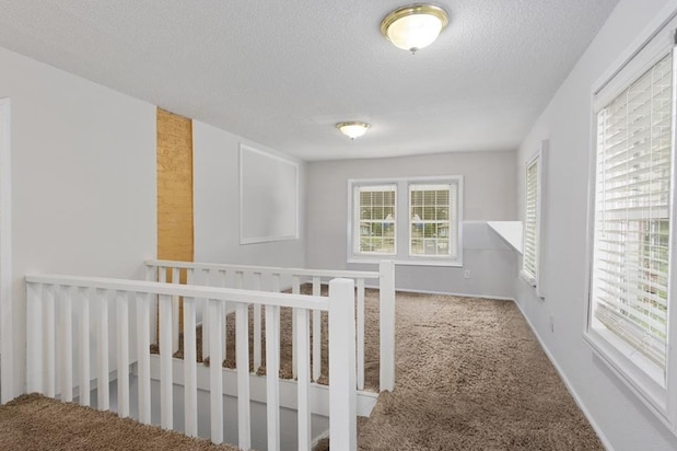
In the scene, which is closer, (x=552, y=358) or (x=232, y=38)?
(x=232, y=38)

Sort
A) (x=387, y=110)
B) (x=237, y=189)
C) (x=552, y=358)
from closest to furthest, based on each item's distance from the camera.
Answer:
1. (x=552, y=358)
2. (x=387, y=110)
3. (x=237, y=189)

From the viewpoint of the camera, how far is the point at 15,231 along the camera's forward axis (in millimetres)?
2206

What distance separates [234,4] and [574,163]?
2.23m

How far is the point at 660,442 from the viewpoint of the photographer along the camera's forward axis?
1.35 m

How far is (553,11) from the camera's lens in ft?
5.91

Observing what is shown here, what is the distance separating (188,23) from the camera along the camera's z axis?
6.25 feet

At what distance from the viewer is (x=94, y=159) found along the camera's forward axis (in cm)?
271

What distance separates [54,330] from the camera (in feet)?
7.12

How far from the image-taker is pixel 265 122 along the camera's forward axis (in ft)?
12.7

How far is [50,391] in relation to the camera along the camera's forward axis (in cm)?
217

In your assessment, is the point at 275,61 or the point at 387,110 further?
the point at 387,110

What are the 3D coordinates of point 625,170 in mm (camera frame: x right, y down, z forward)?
(1318, -255, 1685)

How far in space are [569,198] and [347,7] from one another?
6.24ft

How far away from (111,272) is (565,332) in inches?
133

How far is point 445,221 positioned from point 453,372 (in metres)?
3.36

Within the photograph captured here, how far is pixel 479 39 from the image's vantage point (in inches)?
81.8

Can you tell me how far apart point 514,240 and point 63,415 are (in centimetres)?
464

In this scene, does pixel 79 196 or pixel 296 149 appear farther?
pixel 296 149

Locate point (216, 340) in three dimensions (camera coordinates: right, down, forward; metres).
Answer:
(-0.56, 0.53, 1.66)

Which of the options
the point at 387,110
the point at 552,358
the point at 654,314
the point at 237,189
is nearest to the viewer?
the point at 654,314

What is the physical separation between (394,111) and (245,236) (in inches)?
95.1

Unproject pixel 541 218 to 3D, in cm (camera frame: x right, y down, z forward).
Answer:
(179, -6, 321)
